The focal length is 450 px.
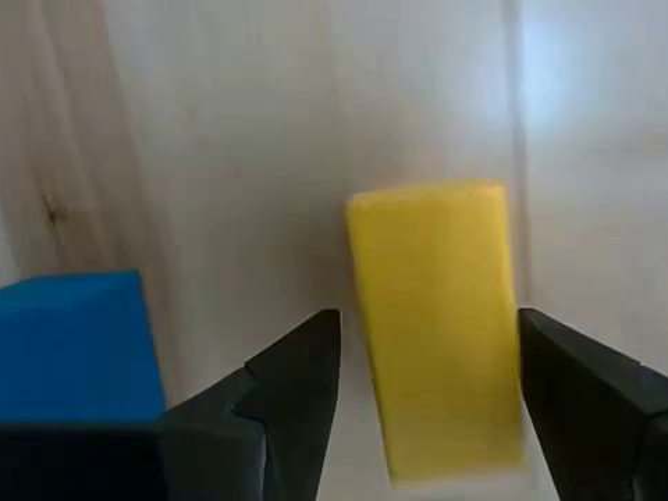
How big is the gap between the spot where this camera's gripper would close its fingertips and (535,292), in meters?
0.032

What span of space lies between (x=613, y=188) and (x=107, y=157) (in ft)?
0.419

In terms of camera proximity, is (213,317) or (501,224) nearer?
(501,224)

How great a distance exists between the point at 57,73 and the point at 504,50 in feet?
0.355

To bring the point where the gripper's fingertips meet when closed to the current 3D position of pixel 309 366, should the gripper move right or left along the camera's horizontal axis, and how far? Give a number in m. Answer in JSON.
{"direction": "left", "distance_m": 0.027}

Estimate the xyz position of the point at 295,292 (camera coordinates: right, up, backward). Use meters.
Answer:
(-0.010, -0.011, -0.122)

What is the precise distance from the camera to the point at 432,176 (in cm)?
11.1

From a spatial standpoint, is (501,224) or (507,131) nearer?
(501,224)

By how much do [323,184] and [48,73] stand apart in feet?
0.236

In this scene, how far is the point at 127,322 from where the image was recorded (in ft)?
0.389

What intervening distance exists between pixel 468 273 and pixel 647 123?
0.064 metres

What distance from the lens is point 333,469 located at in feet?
0.432

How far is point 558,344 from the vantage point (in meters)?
0.079

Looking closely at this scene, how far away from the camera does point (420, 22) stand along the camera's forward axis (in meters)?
0.104

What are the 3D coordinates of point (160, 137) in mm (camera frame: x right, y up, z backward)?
(-43, 28, -117)

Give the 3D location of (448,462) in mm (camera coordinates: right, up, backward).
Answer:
(25, -45, -93)

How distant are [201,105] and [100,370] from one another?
66 mm

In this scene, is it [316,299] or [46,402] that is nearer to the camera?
[46,402]

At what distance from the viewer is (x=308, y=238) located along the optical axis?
118 mm

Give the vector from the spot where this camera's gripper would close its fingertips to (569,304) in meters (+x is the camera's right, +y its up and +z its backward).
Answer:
(0.040, 0.005, -0.006)

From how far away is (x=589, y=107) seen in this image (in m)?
0.103

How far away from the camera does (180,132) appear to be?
0.383 feet

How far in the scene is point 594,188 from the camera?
106mm

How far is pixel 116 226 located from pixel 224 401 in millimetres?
76

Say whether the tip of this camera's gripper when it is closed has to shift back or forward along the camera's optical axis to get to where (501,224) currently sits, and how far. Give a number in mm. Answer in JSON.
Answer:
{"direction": "back", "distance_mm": 25}
